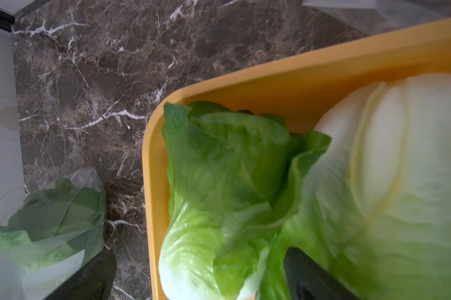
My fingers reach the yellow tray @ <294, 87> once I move 6.6 cm right, 7.3 cm up and 7.0 cm forward.
